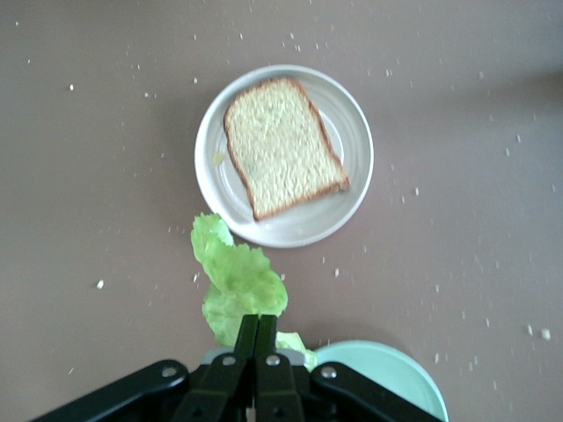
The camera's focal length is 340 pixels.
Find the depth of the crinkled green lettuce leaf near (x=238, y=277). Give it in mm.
163 millimeters
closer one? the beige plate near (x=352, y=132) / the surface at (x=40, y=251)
The beige plate near (x=352, y=132)
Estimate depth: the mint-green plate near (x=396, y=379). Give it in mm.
388 millimeters
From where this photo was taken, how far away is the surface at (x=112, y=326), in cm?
42.7 centimeters
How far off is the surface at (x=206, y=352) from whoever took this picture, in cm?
41.7 centimeters
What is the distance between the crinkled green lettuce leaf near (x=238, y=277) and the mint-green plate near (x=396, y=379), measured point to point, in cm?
31.4 centimeters
